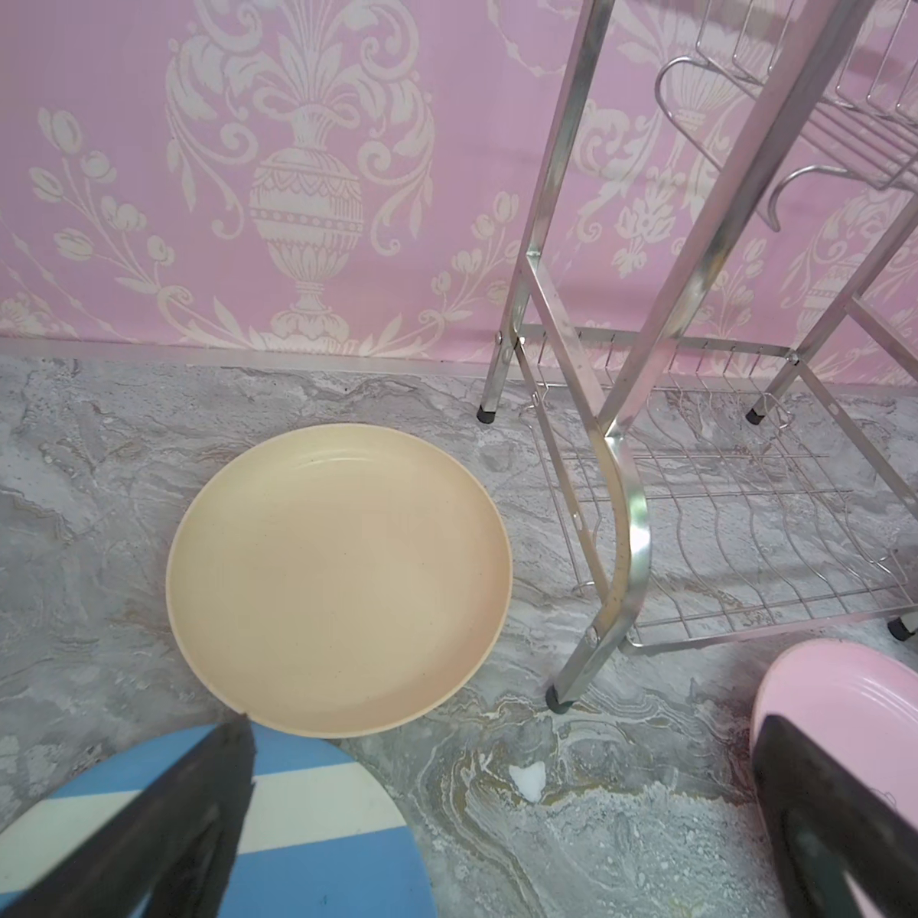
So if the pink plate seen at (863,705) were to go to where the cream plate seen at (337,565) is, what's that move in the camera's left/right, up/down and forward/back?
1. 36.3cm to the right, then 10.2cm up, then 3.9cm back 2. 36.3cm to the left, then 10.2cm up, then 3.9cm back 3. 36.3cm to the left, then 10.2cm down, then 3.9cm back 4. 36.3cm to the right, then 10.2cm down, then 3.9cm back
2.

Is the cream plate seen at (337,565) more than 15cm in width?
1. No 2. Yes
2.

